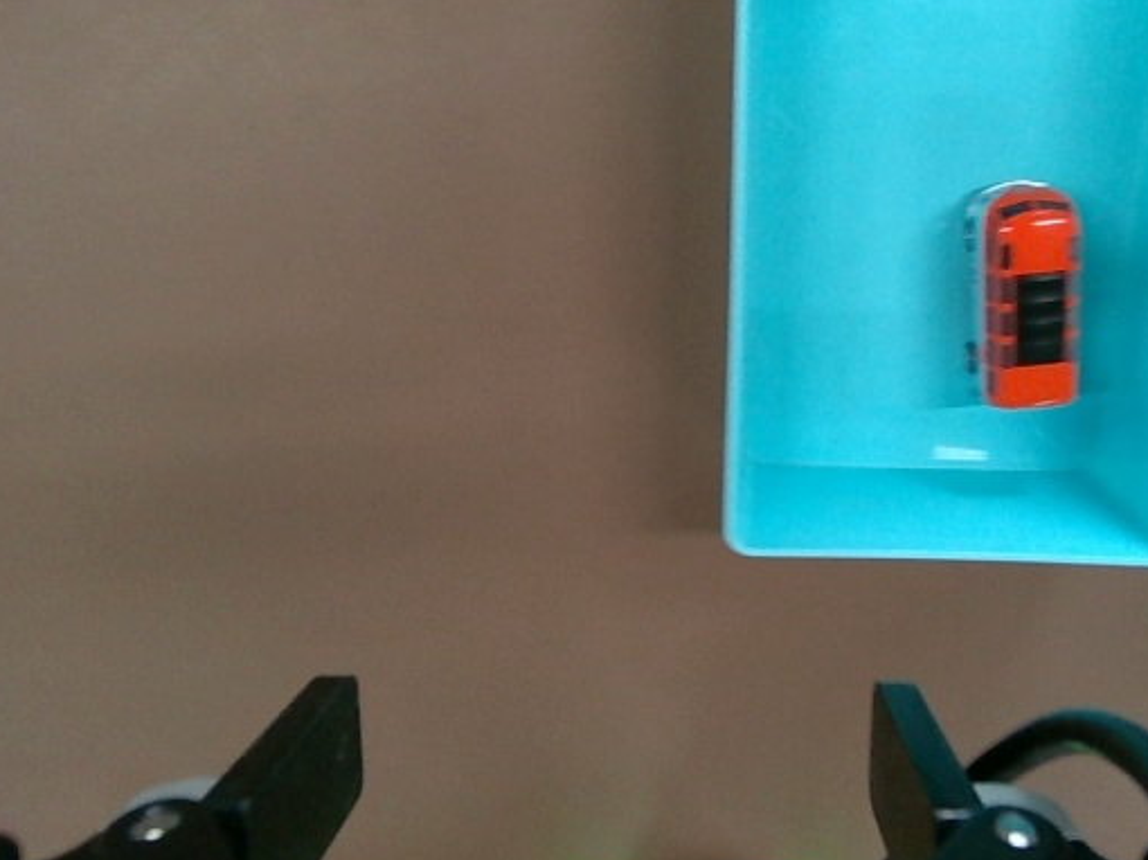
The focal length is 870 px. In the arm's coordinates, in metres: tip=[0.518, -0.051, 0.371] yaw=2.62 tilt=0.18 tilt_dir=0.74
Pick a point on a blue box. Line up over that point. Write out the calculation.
Blue box: pixel (948, 39)
Where the gripper would land: (689, 306)
Error right in the picture ~ 0.141 m
Error up in the picture ~ 0.148 m
Picture right, in the arm's axes = (cos(yaw), sin(yaw)) = (cos(2.62), sin(2.62)) = (-0.867, 0.498)
Picture up, in the arm's axes = (-sin(yaw), cos(yaw)) = (-0.498, -0.867)
Move = error right * picture right + error up * picture up = 0.141 * (-0.867, 0.498) + 0.148 * (-0.498, -0.867) = (-0.196, -0.058) m
Goal = tip + move = (0.518, -0.051) + (-0.196, -0.058) = (0.322, -0.109) m
Length of the move = sqrt((-0.196)**2 + (-0.058)**2) = 0.204 m
Lined up before the move (within 0.02 m)? 0.204 >= 0.02, so no
